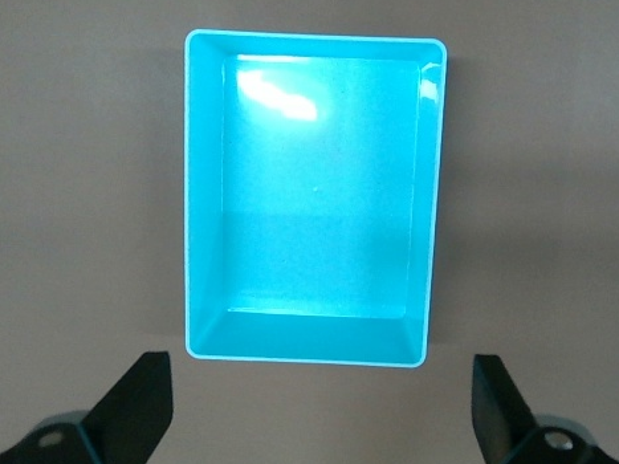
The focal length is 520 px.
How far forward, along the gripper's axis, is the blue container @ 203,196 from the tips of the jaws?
The blue container @ 203,196 is 37.0 cm ahead.
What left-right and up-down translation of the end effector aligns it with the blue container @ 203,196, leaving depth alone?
Move 14.6 cm left and 2.3 cm up.
